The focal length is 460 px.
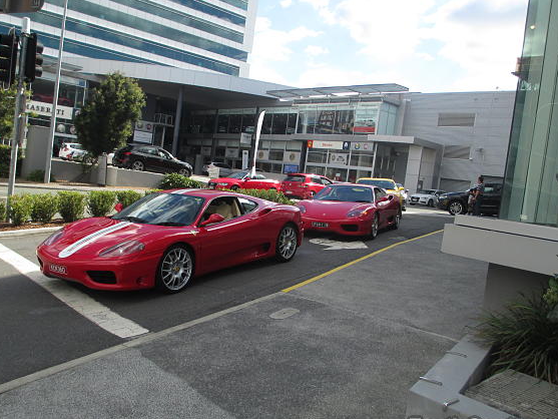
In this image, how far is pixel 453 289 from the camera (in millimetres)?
6874

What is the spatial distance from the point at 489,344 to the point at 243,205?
15.4 ft

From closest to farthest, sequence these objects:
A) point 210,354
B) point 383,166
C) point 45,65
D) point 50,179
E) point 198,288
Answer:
point 210,354, point 198,288, point 50,179, point 45,65, point 383,166

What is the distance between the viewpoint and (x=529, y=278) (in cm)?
449

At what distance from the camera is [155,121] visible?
55.0 metres

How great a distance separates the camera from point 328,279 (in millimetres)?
7044

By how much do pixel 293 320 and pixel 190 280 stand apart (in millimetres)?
1823

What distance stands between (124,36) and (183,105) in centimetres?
1272

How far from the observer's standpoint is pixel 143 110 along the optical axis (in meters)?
53.5

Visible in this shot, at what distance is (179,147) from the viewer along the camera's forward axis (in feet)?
204

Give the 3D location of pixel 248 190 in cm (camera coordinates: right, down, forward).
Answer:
(-99, -61, 1499)

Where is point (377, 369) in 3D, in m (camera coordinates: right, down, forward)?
(0.84, 1.37, 3.92)

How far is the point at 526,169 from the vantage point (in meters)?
4.44

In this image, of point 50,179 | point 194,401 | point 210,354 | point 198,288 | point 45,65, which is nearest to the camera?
point 194,401

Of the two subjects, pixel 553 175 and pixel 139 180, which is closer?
pixel 553 175

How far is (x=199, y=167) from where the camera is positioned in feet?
188

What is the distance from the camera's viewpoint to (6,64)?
29.2ft

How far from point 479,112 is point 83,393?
43677mm

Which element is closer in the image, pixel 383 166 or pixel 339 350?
pixel 339 350

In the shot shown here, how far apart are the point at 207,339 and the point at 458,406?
2562mm

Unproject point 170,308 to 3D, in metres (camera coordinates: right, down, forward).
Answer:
(-1.29, 1.18, 5.44)

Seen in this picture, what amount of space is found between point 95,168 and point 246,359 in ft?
65.0
